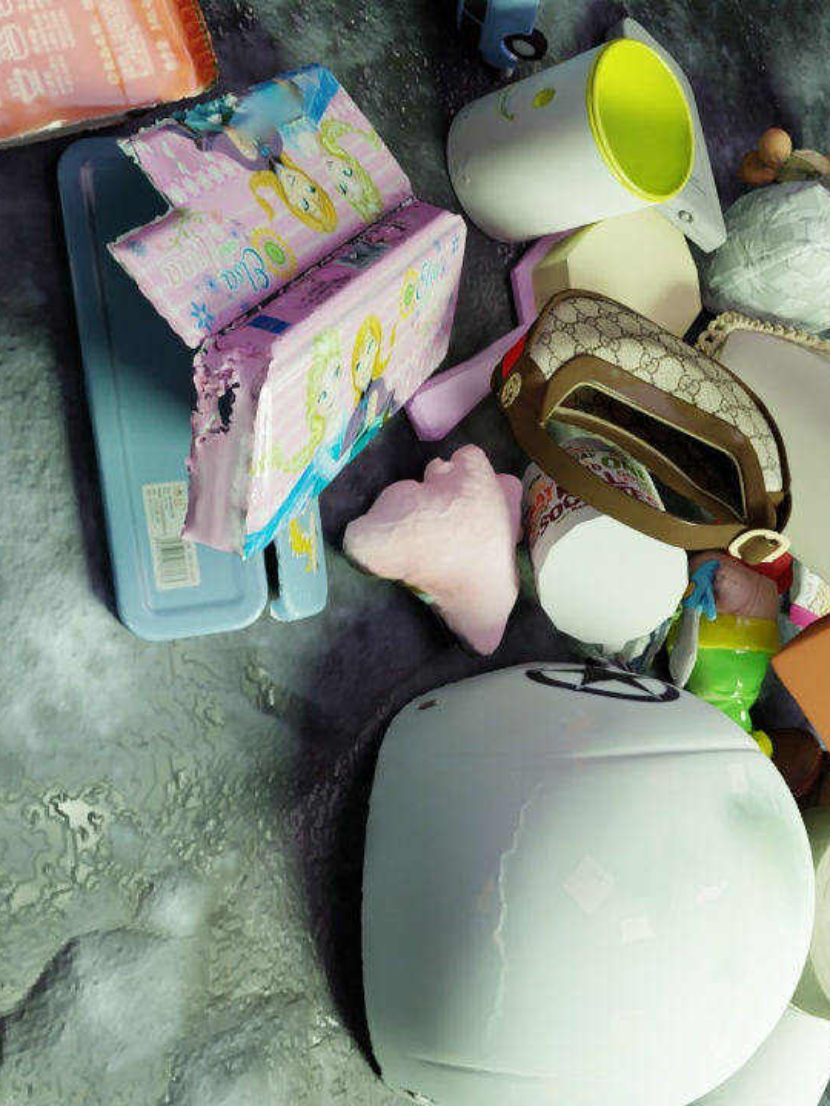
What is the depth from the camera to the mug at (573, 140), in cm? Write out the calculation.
Edge pixels: (448, 178), (691, 105)
Physical size parallel to the image plane ~ 13.4 cm
Size in pixels = sqrt((691 - 448)**2 + (178 - 105)**2) = 254 px
Focal length ~ 1410 px
Distance from the camera = focal length * physical size / size in pixels = 1410 * 13.4 / 254 = 74.4 cm
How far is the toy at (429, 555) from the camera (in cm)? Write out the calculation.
Edge pixels: (347, 523), (502, 638)
Physical size parallel to the image plane ~ 9.5 cm
Size in pixels = sqrt((502 - 347)**2 + (638 - 523)**2) = 193 px
Distance from the camera = focal length * physical size / size in pixels = 1410 * 9.5 / 193 = 69.4 cm
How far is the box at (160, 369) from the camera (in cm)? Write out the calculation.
Edge pixels: (112, 137), (186, 639)
Physical size parallel to the image plane ~ 21.6 cm
Size in pixels = sqrt((186 - 112)**2 + (639 - 137)**2) = 507 px
Distance from the camera = focal length * physical size / size in pixels = 1410 * 21.6 / 507 = 60.1 cm
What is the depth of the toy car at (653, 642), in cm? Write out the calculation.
Edge pixels: (688, 556), (623, 666)
Physical size parallel to the image plane ~ 7.3 cm
Size in pixels = sqrt((688 - 623)**2 + (666 - 556)**2) = 128 px
Distance from the camera = focal length * physical size / size in pixels = 1410 * 7.3 / 128 = 80.4 cm
